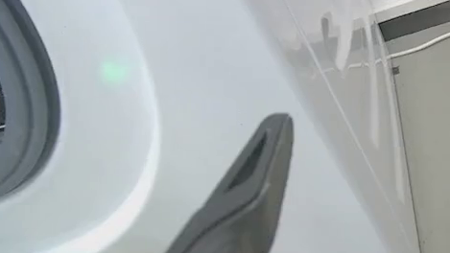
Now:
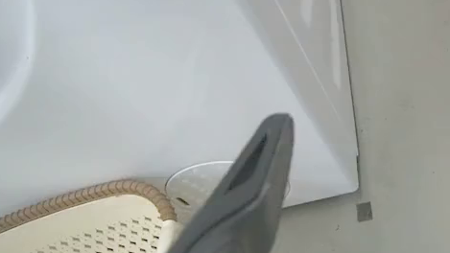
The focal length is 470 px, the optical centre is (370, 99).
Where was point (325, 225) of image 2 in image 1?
out of view
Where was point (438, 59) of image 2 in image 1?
out of view
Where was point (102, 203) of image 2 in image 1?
out of view
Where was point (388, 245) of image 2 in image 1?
out of view
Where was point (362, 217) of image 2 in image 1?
out of view
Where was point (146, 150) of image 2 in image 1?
out of view
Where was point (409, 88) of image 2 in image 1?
out of view
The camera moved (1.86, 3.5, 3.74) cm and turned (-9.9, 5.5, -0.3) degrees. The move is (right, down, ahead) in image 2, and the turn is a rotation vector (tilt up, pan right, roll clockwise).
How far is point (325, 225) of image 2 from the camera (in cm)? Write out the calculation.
Match in image 1: out of view, so can't triangulate
Estimated depth: about 49.8 cm
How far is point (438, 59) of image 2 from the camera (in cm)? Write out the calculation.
Match in image 1: out of view, so can't triangulate
Estimated depth: about 59.5 cm
